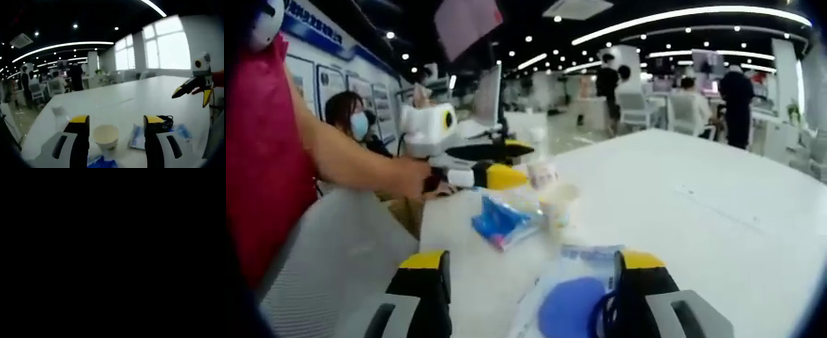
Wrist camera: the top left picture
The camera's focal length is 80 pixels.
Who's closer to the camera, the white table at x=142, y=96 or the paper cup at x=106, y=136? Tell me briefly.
The paper cup, it seems.
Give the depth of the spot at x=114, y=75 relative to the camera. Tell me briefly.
Approximately 3.09 meters.
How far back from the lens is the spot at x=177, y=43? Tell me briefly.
I'd estimate 1.44 meters.
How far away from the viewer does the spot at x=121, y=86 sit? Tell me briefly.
About 1.02 meters.
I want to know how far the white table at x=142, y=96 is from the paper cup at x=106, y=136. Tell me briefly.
Somewhere around 0.50 meters.
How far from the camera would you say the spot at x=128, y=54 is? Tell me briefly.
3.63 meters from the camera.
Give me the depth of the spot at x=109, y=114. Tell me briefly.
It's roughly 0.39 meters from the lens.
